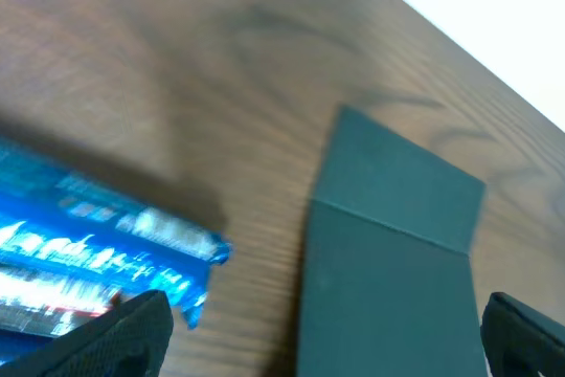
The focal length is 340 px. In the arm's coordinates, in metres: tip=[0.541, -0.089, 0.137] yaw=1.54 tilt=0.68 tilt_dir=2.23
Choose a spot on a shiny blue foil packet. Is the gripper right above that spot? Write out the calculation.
Shiny blue foil packet: pixel (68, 228)
Going straight down, the gripper lands at: (215, 240)
Offset right in the image ≈ -0.065 m
Offset up in the image ≈ 0.012 m
Image right, in the arm's axes = (cos(yaw), sin(yaw)) = (cos(1.54), sin(1.54)) = (0.031, 1.000)
Image up, in the arm's axes = (-sin(yaw), cos(yaw)) = (-1.000, 0.031)
Move = offset right * image right + offset up * image up = -0.065 * (0.031, 1.000) + 0.012 * (-1.000, 0.031) = (-0.014, -0.065) m
Goal = tip + move = (0.541, -0.089) + (-0.014, -0.065) = (0.527, -0.154) m
Length of the move = sqrt((-0.014)^2 + (-0.065)^2) = 0.066 m
Lined up (within 0.02 m)? 0.066 >= 0.02, so no
